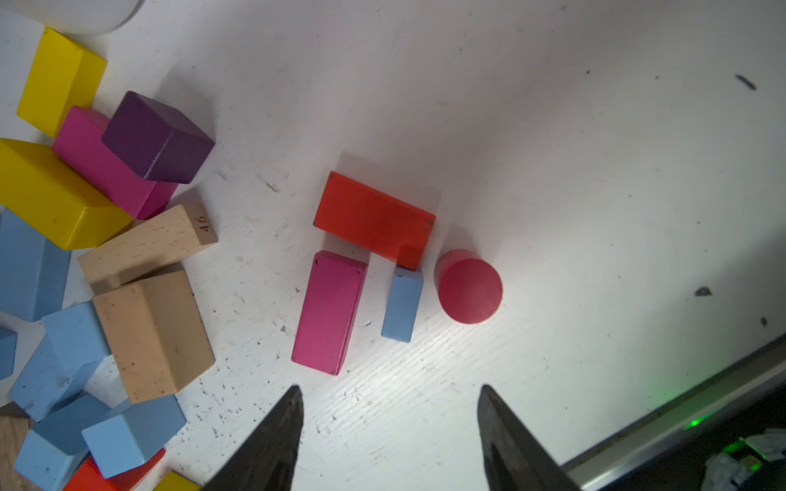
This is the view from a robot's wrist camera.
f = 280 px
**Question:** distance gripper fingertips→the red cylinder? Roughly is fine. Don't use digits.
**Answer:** Six centimetres.

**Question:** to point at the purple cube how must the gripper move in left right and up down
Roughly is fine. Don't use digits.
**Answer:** Eleven centimetres to the left; seven centimetres up.

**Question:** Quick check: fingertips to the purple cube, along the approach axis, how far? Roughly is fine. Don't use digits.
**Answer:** Eight centimetres.

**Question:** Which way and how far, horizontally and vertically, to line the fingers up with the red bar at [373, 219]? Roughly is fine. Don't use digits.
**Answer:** One centimetre to the left; three centimetres up.

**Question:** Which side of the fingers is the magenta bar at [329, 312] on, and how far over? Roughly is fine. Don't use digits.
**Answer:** Three centimetres to the left.

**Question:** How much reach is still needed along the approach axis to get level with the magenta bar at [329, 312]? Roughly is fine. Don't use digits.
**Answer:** Six centimetres.

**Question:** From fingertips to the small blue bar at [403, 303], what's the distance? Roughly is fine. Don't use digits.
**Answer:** Four centimetres.

